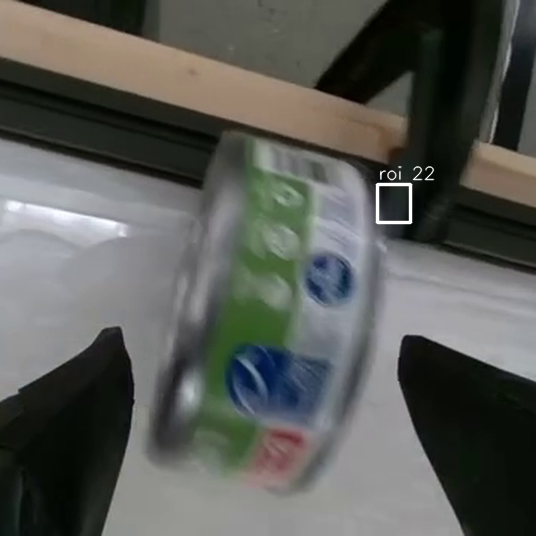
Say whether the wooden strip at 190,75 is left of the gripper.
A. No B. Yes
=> B.
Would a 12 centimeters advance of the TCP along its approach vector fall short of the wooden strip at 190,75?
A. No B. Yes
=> A.
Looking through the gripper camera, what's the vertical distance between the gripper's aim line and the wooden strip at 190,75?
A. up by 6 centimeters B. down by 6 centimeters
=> A.
